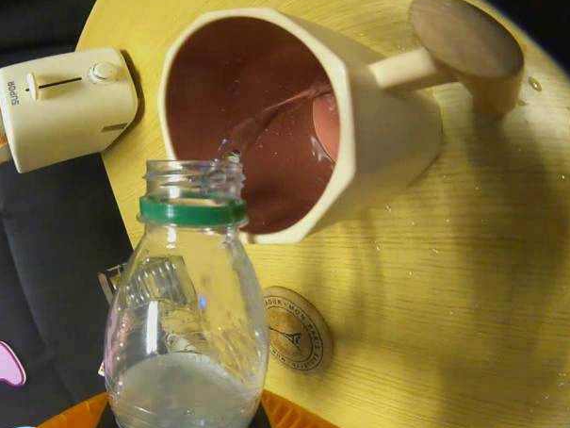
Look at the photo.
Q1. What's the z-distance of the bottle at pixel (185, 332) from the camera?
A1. 8.0 cm.

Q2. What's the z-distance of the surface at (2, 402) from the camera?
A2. 32.3 cm.

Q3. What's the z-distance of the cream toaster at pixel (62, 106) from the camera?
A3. 26.6 cm.

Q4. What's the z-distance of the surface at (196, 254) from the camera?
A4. 8.4 cm.

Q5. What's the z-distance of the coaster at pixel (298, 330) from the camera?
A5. 25.6 cm.

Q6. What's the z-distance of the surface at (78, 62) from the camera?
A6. 27.8 cm.

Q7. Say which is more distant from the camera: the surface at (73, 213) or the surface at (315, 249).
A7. The surface at (73, 213).

